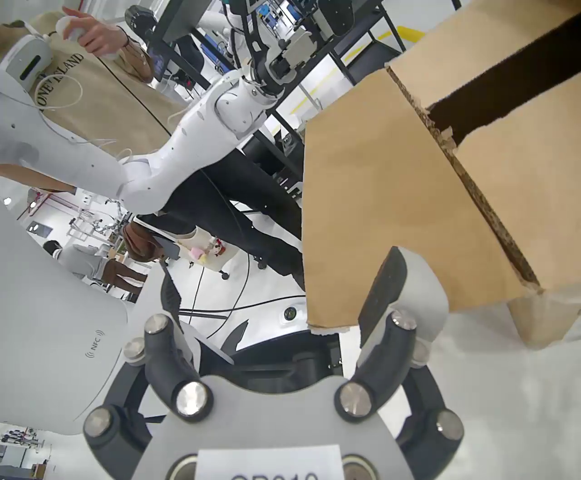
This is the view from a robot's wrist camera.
<question>Looking at this photo, what's the depth of point (251, 106)?</question>
<answer>41.1 cm</answer>
<question>Looking at this photo, what's the depth of point (192, 168)?</question>
<answer>53.1 cm</answer>
<question>Looking at this photo, what's the depth of point (441, 248)?</question>
<answer>12.8 cm</answer>
